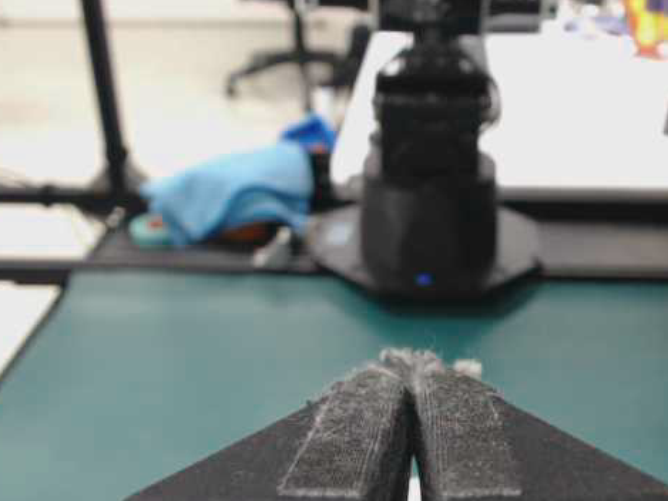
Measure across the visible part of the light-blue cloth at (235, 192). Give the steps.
Real size ~ 15.6 cm
Endpoints: (150, 202), (313, 184)
Size in the image = sqrt((313 - 150)**2 + (202 - 184)**2) = 164 px
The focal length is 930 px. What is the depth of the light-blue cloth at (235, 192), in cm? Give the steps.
Depth = focal length * real size / size in the image = 930 * 15.6 / 164 = 88.5 cm
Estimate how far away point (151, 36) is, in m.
4.600
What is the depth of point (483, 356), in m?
0.730
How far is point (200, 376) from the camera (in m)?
0.692
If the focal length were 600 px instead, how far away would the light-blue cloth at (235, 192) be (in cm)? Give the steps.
Depth = focal length * real size / size in the image = 600 * 15.6 / 164 = 57.1 cm
